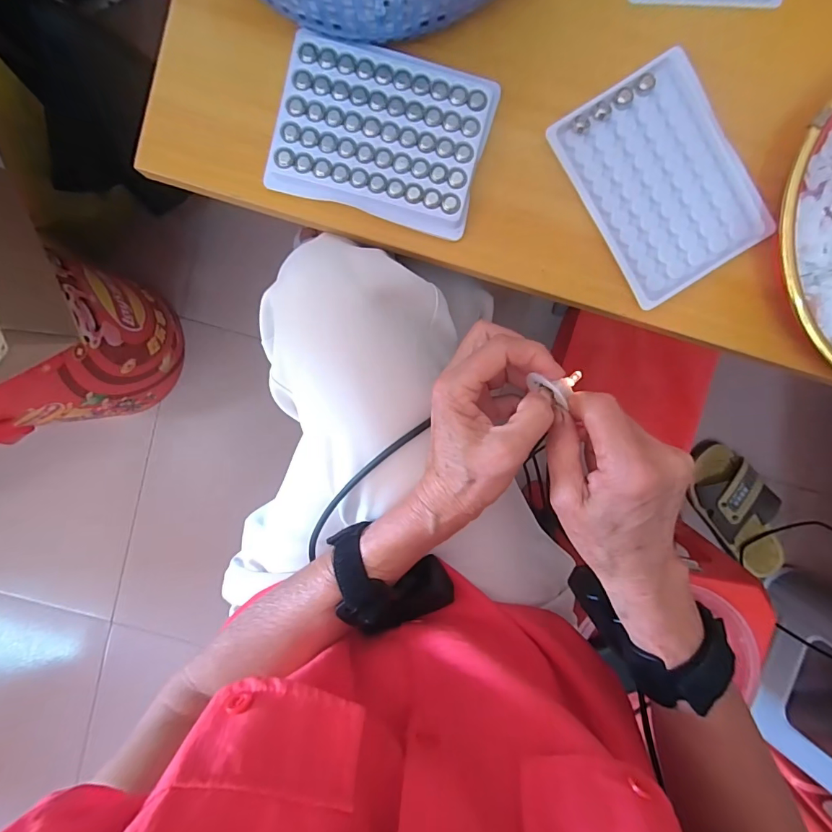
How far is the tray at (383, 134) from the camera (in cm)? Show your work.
Edge pixels: (279, 108), (479, 160)
Real size ≈ 12.6 cm
Size in pixels = √((479 - 279)² + (160 - 108)²) = 207 px
Focal length ≈ 430 px
Depth = focal length · real size / size in pixels = 430 · 12.6 / 207 = 26.2 cm
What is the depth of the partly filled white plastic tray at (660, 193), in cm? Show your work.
Edge pixels: (611, 87), (713, 271)
Real size ≈ 13.1 cm
Size in pixels = √((713 - 611)² + (271 - 87)²) = 210 px
Depth = focal length · real size / size in pixels = 430 · 13.1 / 210 = 26.8 cm
